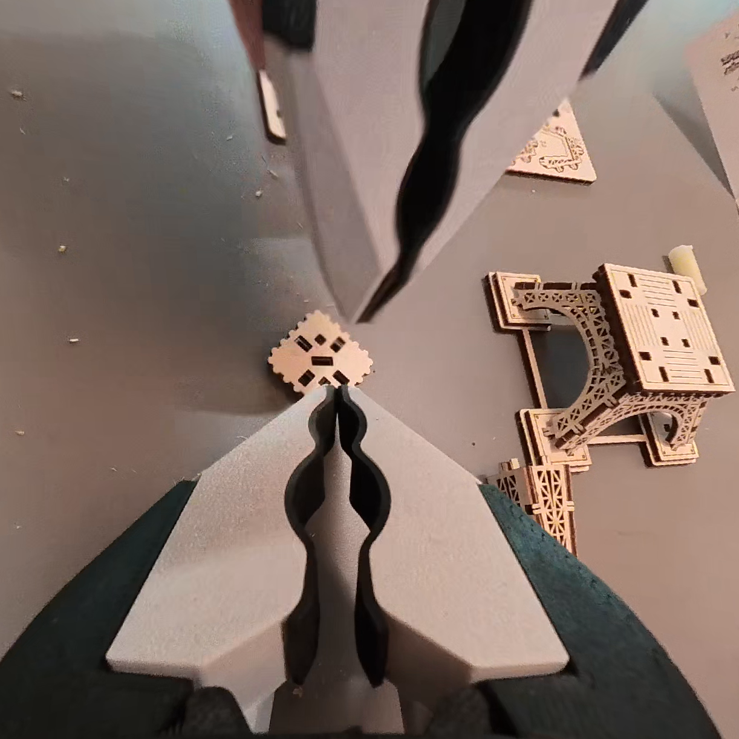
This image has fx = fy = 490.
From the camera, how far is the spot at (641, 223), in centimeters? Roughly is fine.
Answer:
about 27 centimeters
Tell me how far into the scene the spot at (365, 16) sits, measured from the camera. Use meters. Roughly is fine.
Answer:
about 0.08 meters
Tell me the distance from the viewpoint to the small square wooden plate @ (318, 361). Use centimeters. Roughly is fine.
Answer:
about 16 centimeters
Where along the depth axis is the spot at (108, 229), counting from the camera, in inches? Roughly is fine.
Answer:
about 6 inches
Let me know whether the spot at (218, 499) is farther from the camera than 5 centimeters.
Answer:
yes
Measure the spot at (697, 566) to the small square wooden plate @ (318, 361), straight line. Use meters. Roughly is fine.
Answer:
about 0.17 meters
